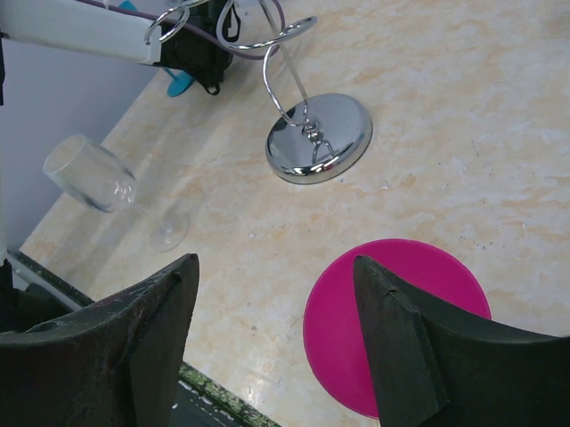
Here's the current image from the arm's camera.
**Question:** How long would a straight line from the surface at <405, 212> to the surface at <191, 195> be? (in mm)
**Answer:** 319 millimetres

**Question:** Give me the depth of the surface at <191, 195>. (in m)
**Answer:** 0.533 metres

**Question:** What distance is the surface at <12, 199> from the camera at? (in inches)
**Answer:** 27.9 inches

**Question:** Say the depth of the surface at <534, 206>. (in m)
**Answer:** 0.314 metres

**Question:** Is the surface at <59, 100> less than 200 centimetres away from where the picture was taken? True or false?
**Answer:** True

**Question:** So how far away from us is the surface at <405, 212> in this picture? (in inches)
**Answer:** 14.4 inches

